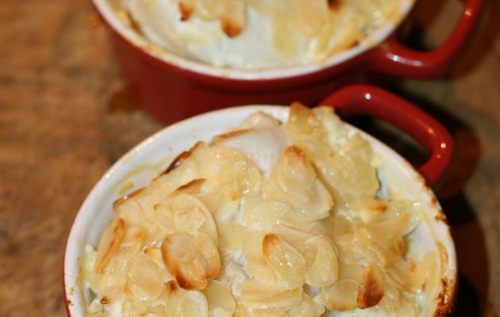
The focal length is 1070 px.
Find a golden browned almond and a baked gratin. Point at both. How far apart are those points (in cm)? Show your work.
Golden browned almond: pixel (190, 259), depth ≈ 27.2 cm
Baked gratin: pixel (266, 231), depth ≈ 28.3 cm
Gap across the image ≈ 2.0 cm
Depth gap = 28.3 - 27.2 = 1.1 cm
Straight-line distance = sqrt(gap across the image^2 + depth gap^2) = sqrt(2.0^2 + 1.1^2) = 2.3 cm
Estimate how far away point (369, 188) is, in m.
0.301
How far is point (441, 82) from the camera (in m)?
0.413
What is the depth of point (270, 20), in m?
0.353
